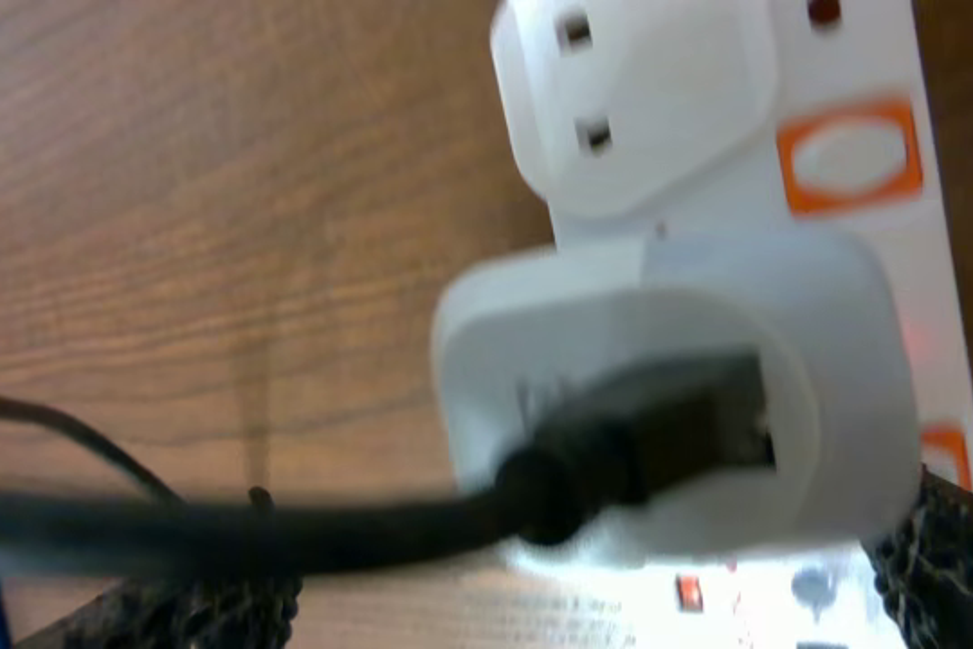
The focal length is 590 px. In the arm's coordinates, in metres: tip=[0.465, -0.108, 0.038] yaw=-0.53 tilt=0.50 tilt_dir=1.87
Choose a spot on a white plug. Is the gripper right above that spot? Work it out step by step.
White plug: at (638, 78)
Where the gripper would land: (641, 444)
Error right in the image ≈ 0.007 m
Error up in the image ≈ 0.076 m
Image right, in the arm's axes = (cos(yaw), sin(yaw)) = (cos(-0.53), sin(-0.53)) = (0.863, -0.506)
Image up, in the arm's axes = (-sin(yaw), cos(yaw)) = (0.506, 0.863)
Move = error right × image right + error up × image up = 0.007 × (0.863, -0.506) + 0.076 × (0.506, 0.863) = (0.044, 0.062) m
Target = tip + move = (0.465, -0.108) + (0.044, 0.062) = (0.509, -0.046) m
Length of the move = √(0.044² + 0.062²) = 0.076 m
Lined up (within 0.02 m)? 0.076 ≥ 0.02, so no
